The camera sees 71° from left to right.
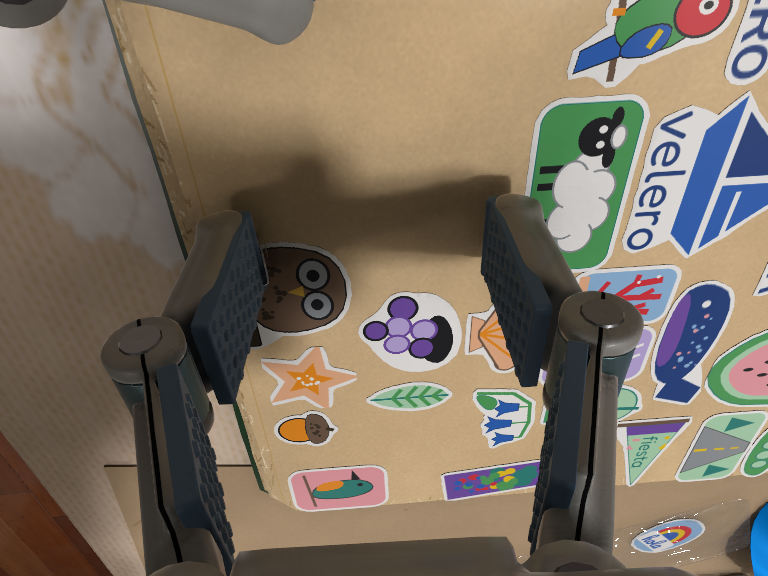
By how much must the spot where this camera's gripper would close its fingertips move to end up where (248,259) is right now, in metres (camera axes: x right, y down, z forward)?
(-0.031, -0.002, -0.002)

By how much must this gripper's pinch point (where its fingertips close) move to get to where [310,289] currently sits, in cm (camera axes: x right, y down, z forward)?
(-1.9, 0.6, 2.7)

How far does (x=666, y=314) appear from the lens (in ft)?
0.588

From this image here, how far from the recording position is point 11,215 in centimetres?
15.0

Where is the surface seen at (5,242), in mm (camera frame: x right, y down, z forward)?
(-110, -13, 155)

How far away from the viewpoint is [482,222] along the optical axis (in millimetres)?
152

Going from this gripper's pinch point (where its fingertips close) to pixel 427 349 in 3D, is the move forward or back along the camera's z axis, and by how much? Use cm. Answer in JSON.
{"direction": "forward", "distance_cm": 4.6}

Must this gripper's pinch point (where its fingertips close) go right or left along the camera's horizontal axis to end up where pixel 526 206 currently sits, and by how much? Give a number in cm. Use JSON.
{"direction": "right", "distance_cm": 3.8}

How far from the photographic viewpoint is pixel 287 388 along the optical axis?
0.189m

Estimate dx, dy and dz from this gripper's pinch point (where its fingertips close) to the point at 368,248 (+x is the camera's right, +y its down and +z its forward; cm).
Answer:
(-0.1, -0.6, 1.9)

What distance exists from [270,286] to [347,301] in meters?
0.024

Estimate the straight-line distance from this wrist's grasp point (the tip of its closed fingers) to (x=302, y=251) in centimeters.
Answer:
2.8

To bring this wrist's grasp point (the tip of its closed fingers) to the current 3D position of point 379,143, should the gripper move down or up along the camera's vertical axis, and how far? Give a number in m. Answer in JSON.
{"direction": "up", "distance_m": 0.031}

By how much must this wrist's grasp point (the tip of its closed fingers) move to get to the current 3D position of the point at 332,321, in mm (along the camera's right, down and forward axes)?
(-13, 16, 35)

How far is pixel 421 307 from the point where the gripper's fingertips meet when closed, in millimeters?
39

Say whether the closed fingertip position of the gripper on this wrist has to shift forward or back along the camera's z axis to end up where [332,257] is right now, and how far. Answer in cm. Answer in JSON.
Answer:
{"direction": "forward", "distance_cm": 2.0}

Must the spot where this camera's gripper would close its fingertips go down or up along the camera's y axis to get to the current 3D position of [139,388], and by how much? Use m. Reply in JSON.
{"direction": "down", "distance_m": 0.024}

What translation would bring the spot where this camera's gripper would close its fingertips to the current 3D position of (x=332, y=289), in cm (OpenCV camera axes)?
(-1.3, 0.6, 2.7)

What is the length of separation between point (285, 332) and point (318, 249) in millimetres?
34

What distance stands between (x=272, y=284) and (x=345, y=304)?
23 mm
